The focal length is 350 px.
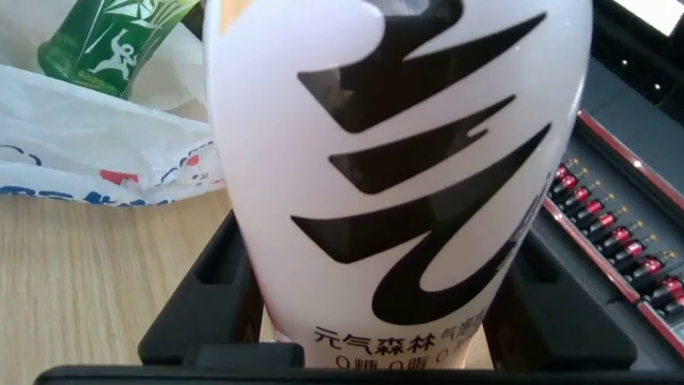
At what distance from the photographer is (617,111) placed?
2440mm

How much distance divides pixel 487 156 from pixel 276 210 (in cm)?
3.6

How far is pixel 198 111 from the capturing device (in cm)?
37.7

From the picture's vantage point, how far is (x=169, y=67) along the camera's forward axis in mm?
365

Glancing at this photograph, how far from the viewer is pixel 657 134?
7.556 feet

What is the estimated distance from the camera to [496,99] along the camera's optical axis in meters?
0.050

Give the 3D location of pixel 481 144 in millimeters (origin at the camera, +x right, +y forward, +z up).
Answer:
(22, 54, 7)

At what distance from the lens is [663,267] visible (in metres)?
1.534

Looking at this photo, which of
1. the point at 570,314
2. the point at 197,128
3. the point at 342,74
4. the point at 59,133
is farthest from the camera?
the point at 197,128

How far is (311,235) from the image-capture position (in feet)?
0.205

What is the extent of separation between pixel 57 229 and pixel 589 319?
0.274 meters

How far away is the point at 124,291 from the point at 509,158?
9.80 inches

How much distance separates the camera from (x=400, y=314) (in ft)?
0.232

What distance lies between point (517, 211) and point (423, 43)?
3.5cm

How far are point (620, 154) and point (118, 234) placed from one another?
265.6 cm

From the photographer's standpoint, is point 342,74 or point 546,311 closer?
point 342,74

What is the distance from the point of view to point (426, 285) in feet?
0.220

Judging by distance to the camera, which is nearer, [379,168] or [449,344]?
[379,168]

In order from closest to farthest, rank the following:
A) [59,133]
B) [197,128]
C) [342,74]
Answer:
[342,74] < [59,133] < [197,128]

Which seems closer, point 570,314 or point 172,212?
point 570,314

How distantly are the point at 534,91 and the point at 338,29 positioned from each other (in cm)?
3.0

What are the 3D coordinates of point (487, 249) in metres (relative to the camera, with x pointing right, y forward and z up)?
(0.028, 0.066, -0.011)

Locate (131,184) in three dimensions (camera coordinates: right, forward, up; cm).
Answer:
(-14.0, 23.6, 0.5)
